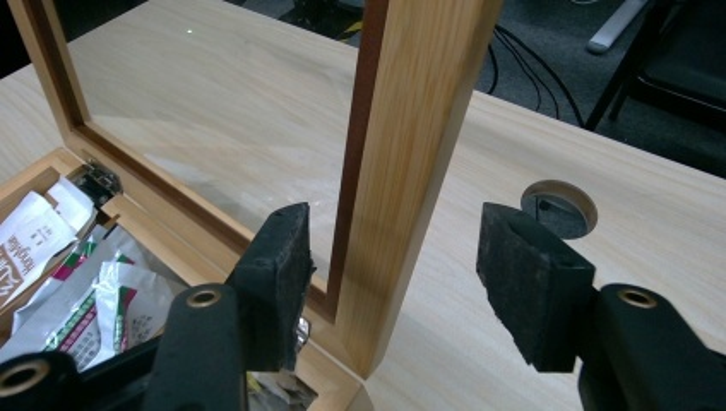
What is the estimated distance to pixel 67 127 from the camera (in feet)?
0.68

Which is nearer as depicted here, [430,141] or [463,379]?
[430,141]

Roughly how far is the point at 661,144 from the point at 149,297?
1.34m

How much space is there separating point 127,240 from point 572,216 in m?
0.28

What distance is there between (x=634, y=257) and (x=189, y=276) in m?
0.26

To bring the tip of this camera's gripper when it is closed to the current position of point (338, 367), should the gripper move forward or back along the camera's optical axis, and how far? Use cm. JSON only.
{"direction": "forward", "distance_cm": 2.6}

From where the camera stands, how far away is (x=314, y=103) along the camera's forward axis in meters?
0.34

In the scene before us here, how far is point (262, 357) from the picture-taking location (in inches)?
2.90

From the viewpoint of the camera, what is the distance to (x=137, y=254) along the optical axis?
0.17m

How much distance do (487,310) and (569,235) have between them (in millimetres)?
87

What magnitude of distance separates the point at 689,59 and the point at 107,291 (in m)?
0.90

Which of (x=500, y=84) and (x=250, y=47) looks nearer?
(x=250, y=47)

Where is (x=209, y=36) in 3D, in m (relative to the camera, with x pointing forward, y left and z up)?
(0.425, 0.174, 0.195)

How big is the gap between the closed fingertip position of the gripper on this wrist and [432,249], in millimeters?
142

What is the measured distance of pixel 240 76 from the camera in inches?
14.82

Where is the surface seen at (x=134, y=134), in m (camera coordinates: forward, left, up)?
(0.338, 0.208, 0.066)

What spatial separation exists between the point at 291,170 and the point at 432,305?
0.495 feet

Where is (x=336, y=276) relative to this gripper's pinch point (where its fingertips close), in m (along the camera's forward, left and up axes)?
(0.010, 0.017, -0.015)

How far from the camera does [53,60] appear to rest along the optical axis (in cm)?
18.7

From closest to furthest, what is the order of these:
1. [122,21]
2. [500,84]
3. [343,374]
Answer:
1. [343,374]
2. [122,21]
3. [500,84]

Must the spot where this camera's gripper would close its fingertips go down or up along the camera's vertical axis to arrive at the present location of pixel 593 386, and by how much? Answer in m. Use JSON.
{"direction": "down", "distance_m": 0.024}

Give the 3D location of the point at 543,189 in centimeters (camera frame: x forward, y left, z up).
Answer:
(27.2, -13.4, 1.3)

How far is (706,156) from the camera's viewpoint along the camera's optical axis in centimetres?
103.7

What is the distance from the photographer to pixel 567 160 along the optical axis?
0.28m

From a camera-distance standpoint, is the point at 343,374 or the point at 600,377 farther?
the point at 343,374

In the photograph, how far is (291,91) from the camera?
355 millimetres

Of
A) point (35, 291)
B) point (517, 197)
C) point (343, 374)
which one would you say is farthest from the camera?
point (517, 197)
